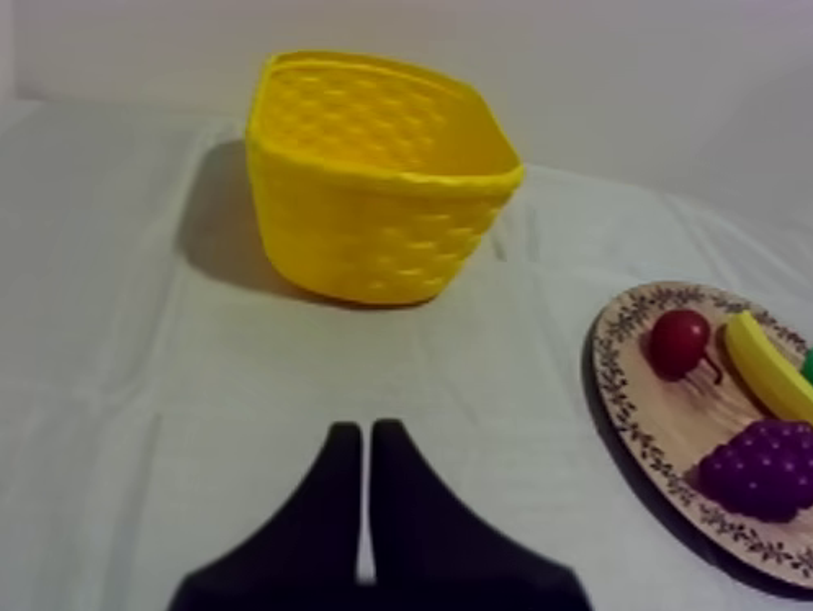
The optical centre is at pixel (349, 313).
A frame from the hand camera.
**Please provide the camera-relative position of the grapes as an (x, y, z) triple in centimeters, using the convention x right, y down, z forward.**
26.7, 10.0, 33.0

